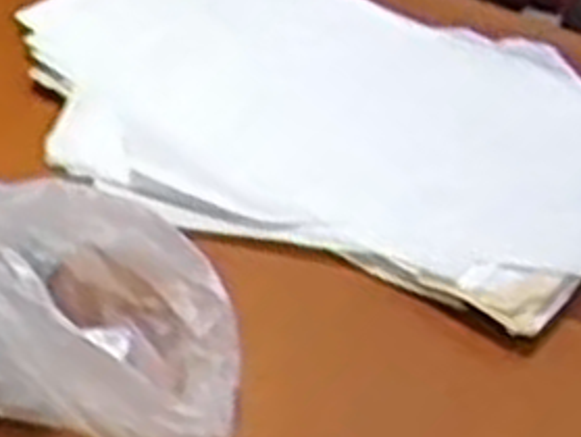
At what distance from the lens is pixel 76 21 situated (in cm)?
114.0

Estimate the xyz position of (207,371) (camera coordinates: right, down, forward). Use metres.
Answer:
(-0.047, 0.087, 0.856)

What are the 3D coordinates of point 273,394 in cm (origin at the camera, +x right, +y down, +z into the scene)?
(-1.0, 10.3, 88.5)

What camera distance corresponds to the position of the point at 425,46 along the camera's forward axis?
116.1 cm

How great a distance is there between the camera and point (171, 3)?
1.168 meters

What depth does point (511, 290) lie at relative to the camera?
954mm

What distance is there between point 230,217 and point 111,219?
0.124 m

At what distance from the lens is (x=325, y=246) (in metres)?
0.978

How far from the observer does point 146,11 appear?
1.153m

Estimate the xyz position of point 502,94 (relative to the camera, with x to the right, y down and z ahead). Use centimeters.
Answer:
(15.4, -9.0, 113.2)

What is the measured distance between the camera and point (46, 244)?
0.889 meters

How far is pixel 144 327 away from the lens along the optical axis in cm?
89.3

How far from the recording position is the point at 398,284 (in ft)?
3.169

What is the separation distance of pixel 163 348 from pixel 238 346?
4.9 centimetres

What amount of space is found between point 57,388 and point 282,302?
0.190 metres
